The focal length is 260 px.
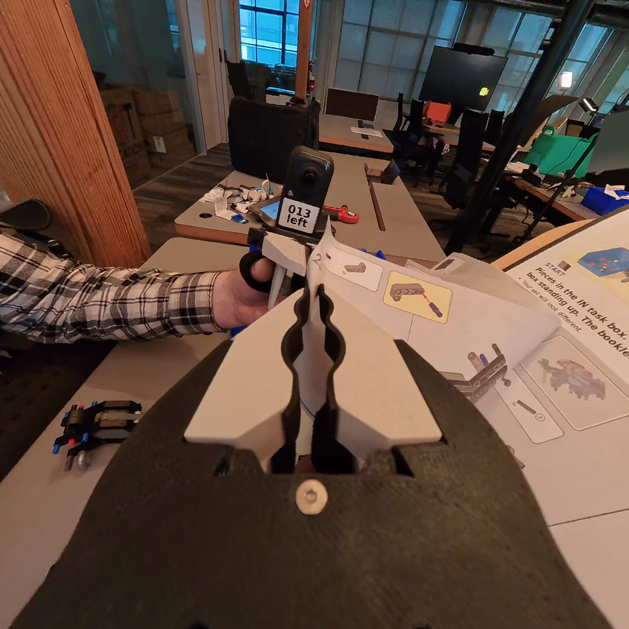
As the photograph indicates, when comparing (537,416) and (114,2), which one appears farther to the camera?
(114,2)

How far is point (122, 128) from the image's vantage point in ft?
8.445

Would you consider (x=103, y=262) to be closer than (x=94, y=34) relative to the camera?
Yes

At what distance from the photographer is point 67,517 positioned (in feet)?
0.898

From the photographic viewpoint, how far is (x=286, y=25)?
194.39 inches

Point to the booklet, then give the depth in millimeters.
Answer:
(561, 391), 162 millimeters

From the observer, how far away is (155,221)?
2.260 meters

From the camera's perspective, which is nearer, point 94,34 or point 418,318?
point 418,318

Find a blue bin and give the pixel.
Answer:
(374, 253)

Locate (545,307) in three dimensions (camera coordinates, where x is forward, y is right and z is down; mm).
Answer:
(178, 156, -5)

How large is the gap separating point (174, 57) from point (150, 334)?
14.408 feet

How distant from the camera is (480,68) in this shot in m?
4.933

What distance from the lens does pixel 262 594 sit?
39 millimetres

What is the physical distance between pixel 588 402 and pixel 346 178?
125.1cm

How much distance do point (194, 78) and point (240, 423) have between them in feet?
15.439

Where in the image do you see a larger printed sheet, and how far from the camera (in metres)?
(578,272), 0.194 metres

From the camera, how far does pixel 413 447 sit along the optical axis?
6.2cm

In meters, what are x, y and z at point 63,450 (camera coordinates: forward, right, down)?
(0.318, -0.302, 0.164)

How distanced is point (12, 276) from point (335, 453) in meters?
0.447

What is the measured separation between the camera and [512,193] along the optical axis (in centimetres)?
212.0
